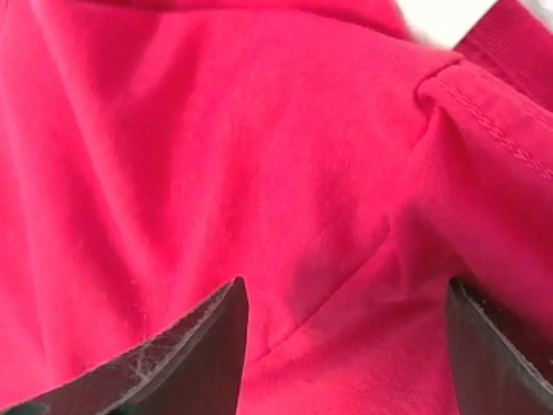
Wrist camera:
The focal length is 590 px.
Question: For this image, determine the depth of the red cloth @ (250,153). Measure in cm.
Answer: 17.0 centimetres

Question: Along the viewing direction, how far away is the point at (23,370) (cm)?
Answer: 23.0 centimetres

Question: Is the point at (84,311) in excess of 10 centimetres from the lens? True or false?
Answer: True

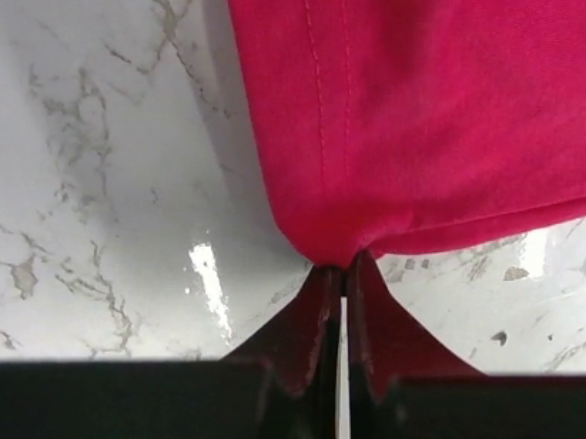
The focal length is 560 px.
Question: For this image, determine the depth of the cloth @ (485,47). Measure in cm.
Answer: 11.8 centimetres

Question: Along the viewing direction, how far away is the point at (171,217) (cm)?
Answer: 13.3 centimetres

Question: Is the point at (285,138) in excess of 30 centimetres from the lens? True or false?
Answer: False

